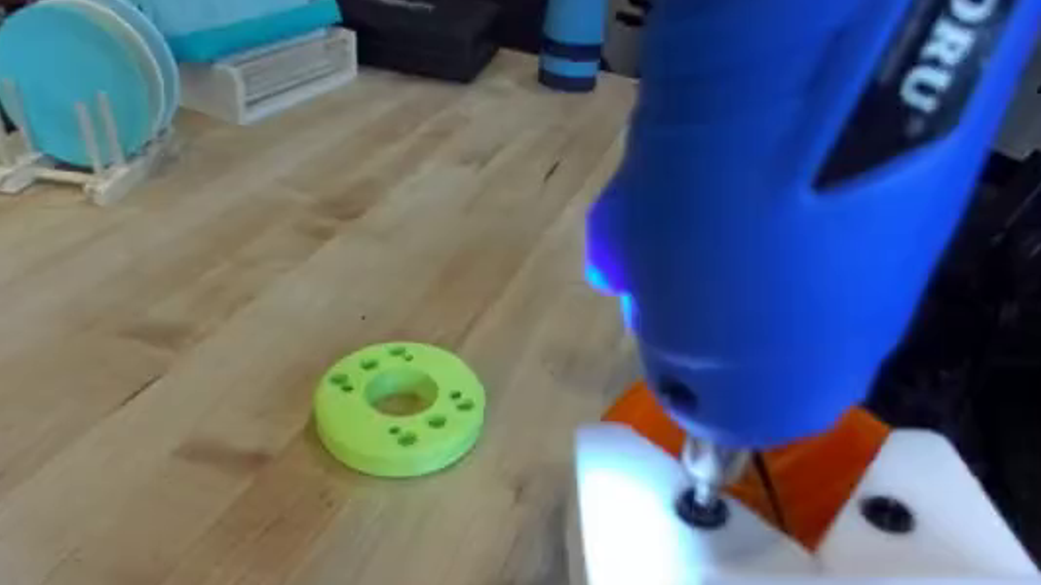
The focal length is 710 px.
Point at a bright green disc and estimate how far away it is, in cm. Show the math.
Location: (400, 394)
Edges: (314, 410), (484, 410)
Apparent span = 484 - 314 = 170 px
Physical span ~ 8.6 cm
Depth = focal length * physical span / apparent span = 710 * 8.6 / 170 = 35.9 cm
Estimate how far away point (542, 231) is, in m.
0.576
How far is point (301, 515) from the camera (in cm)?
33.1
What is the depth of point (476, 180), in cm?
63.6
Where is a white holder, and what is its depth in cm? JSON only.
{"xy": [248, 86], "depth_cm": 66.3}
